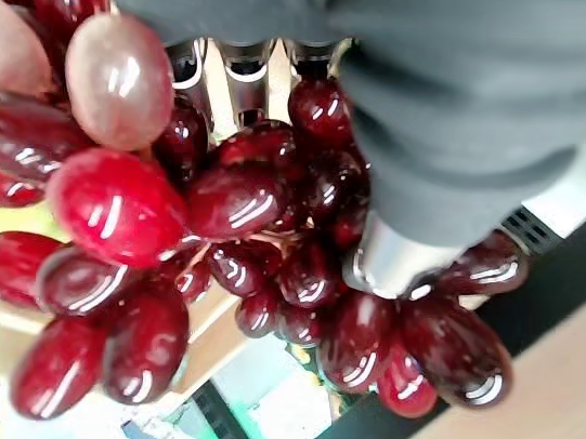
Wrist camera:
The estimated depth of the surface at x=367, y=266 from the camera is 9 cm.
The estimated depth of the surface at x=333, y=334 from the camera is 10 cm.
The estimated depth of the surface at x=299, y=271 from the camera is 11 cm.
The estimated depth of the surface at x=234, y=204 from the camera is 9 cm.
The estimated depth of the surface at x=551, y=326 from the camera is 9 cm.
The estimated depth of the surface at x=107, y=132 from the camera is 7 cm.
